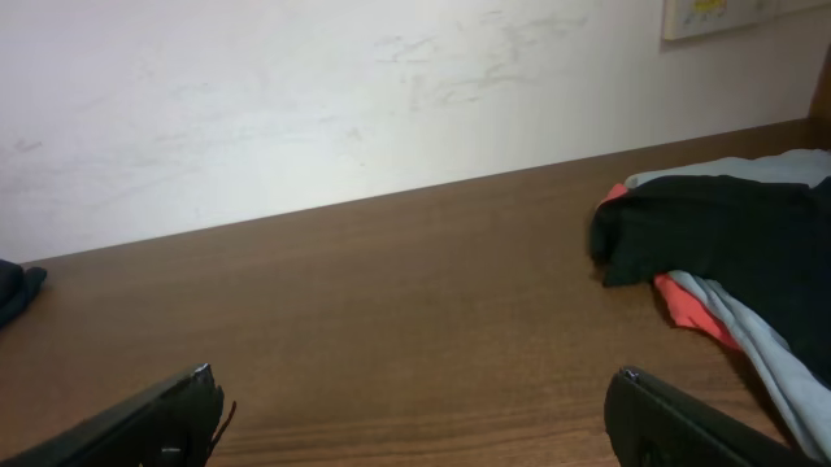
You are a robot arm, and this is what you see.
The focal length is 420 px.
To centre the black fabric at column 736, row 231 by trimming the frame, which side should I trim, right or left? Left.
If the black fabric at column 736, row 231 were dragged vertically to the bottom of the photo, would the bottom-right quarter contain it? Yes.
